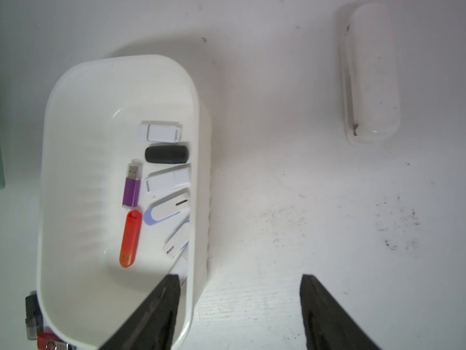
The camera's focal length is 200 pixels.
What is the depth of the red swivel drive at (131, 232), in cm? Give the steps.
Actual span ≈ 6.5 cm
Opposite edges: (125, 267), (135, 210)
Span in pixels = √((135 − 125)² + (267 − 210)²) = 58 px
Depth = focal length × actual span / span in pixels = 200 × 6.5 / 58 = 22.4 cm
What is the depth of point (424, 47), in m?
0.178
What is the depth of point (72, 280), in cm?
21.6
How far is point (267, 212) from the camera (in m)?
0.205
